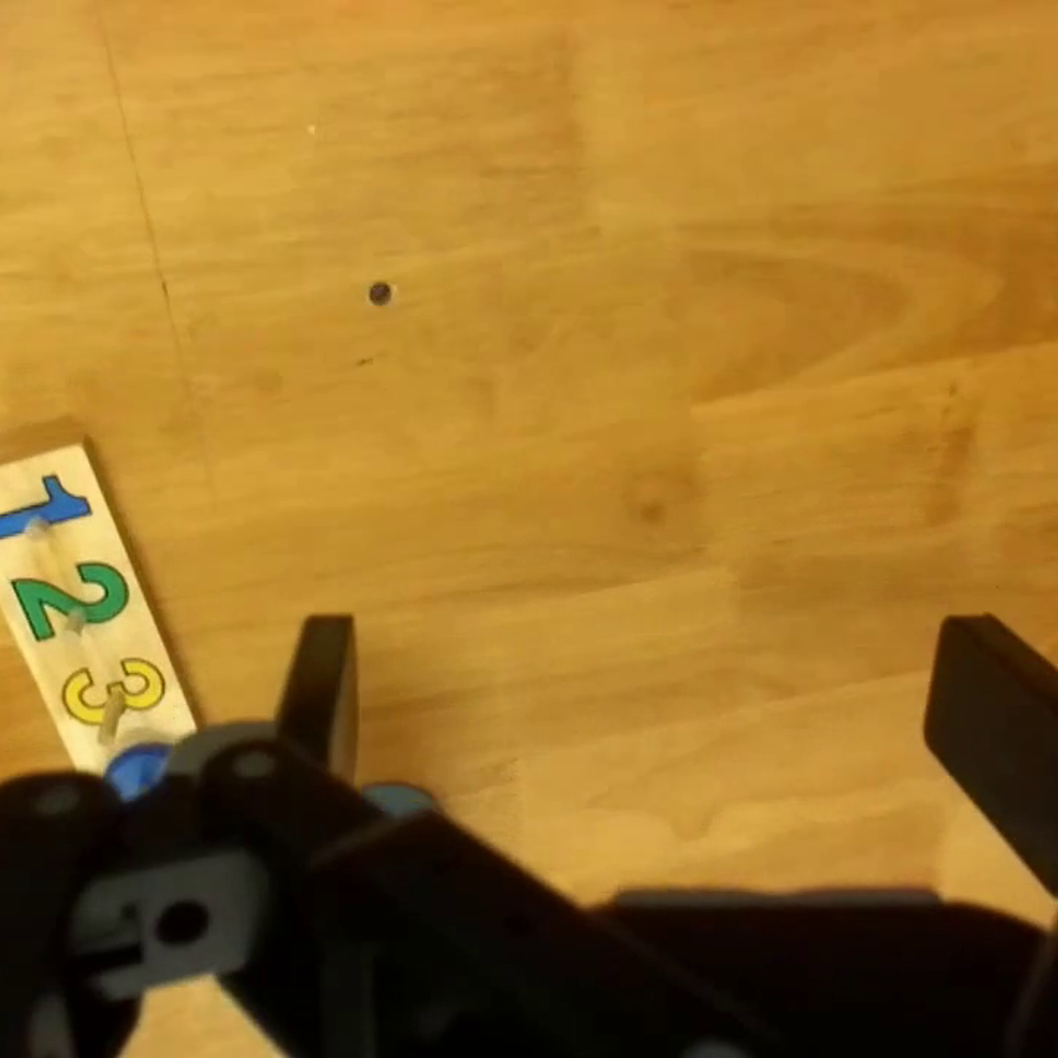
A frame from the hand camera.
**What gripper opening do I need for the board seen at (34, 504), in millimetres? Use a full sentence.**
From the image, the width of the board seen at (34, 504) is estimated at 55 mm.

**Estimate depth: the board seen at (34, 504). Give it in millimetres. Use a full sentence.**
Measured from the camera, the board seen at (34, 504) is 419 mm away.

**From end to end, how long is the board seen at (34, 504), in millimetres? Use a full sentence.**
Physically, the board seen at (34, 504) is about 134 mm in length.

